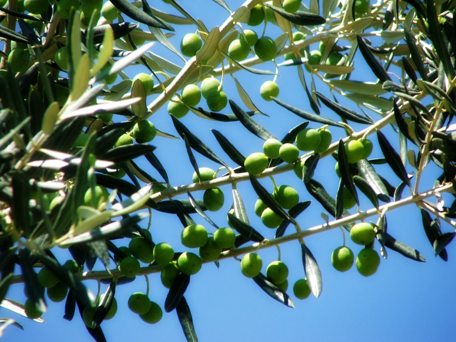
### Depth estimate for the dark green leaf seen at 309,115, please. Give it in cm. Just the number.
50.3

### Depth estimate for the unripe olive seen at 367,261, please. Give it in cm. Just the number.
47.2

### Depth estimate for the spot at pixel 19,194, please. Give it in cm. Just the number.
35.5

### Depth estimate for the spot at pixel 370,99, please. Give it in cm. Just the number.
52.5

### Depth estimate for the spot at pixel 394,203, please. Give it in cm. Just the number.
46.7

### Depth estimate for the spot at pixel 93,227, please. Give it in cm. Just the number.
34.7

